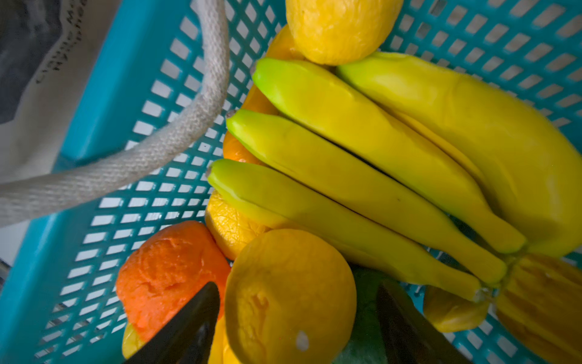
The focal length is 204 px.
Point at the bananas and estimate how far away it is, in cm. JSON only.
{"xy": [346, 176], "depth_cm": 12.1}
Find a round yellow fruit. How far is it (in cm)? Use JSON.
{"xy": [289, 308], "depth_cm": 7.6}
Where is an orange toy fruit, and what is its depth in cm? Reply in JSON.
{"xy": [164, 271], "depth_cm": 10.8}
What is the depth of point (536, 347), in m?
0.082
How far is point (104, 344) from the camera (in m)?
0.152
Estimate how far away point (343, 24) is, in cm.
8.8
